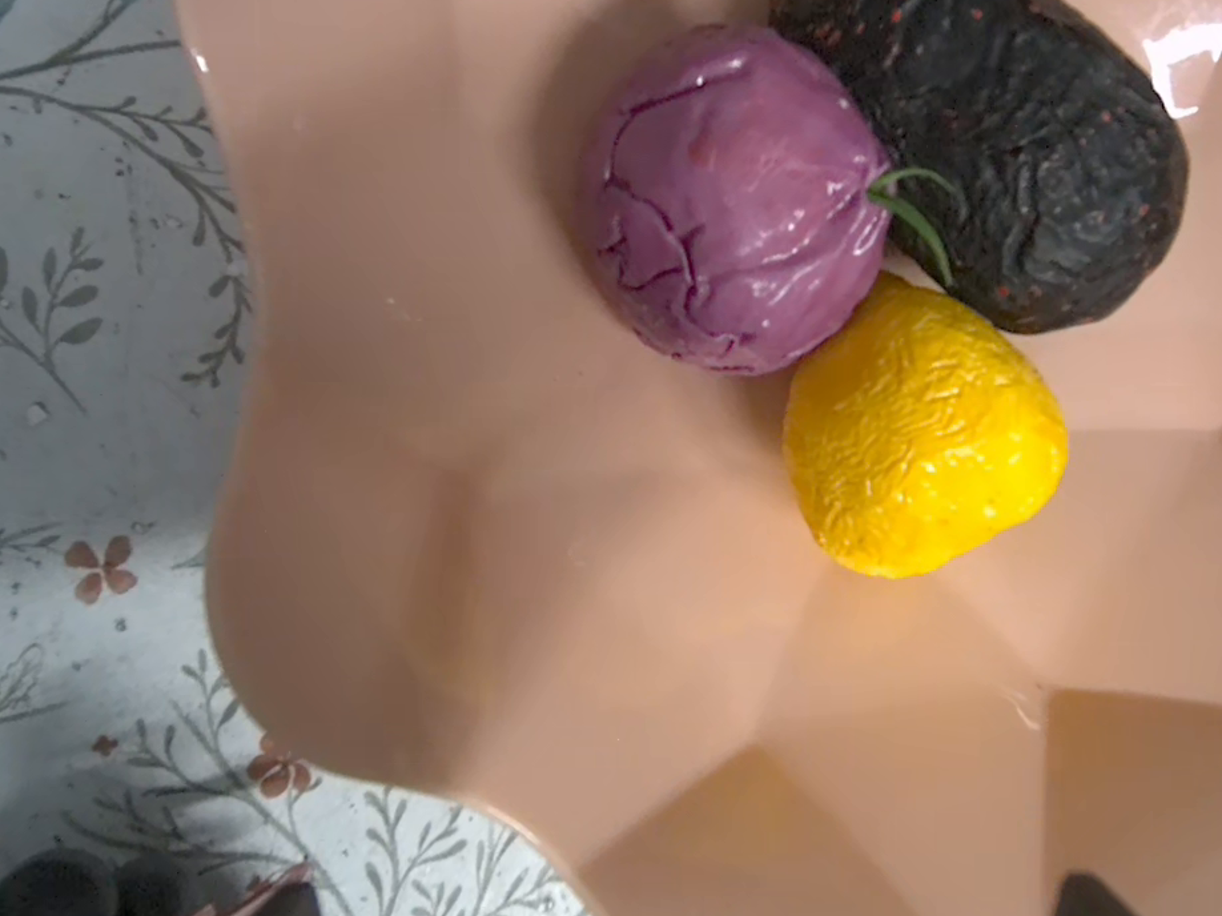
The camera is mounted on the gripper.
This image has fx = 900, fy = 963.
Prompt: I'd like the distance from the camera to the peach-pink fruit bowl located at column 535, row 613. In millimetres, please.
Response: About 161 millimetres.

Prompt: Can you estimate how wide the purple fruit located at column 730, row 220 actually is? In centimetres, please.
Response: Around 5.2 centimetres across.

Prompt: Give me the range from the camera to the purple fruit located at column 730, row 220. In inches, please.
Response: Maybe 5.7 inches.

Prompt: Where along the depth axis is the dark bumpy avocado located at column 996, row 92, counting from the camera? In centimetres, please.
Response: 15.8 centimetres, roughly.

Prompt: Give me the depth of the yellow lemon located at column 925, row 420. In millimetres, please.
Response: 157 millimetres.

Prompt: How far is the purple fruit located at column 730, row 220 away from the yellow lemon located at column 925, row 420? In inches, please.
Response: They're about 1.9 inches apart.

